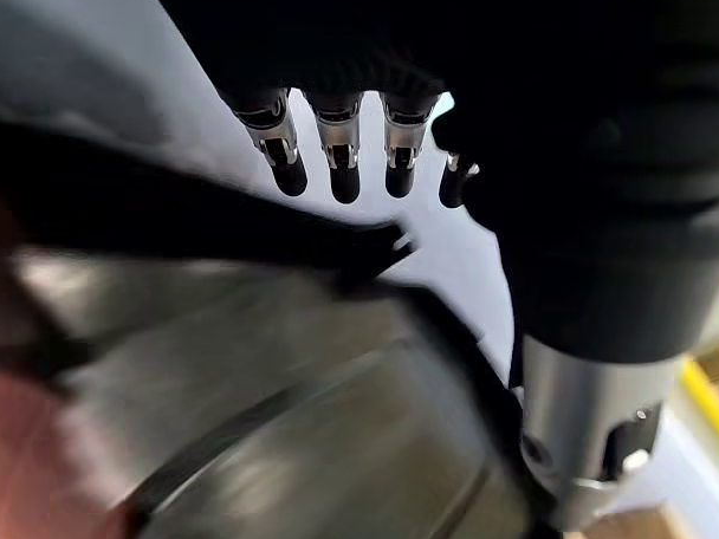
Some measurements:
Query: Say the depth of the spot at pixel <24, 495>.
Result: Around 8.9 centimetres
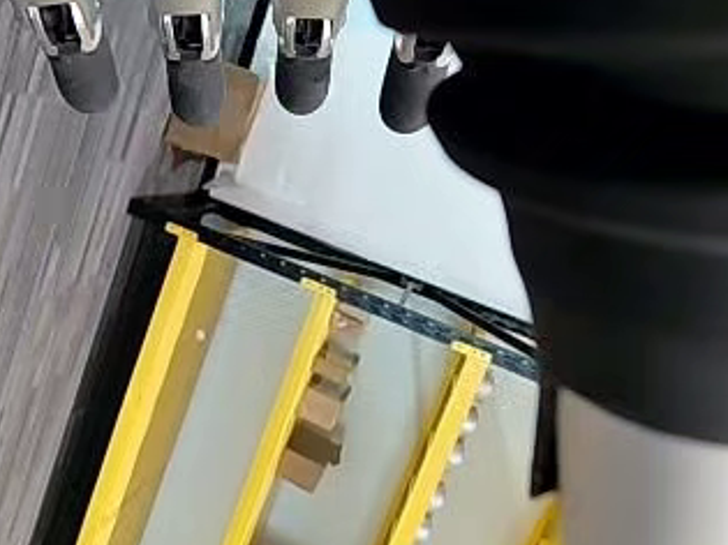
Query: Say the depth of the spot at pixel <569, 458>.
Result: Around 7.9 centimetres
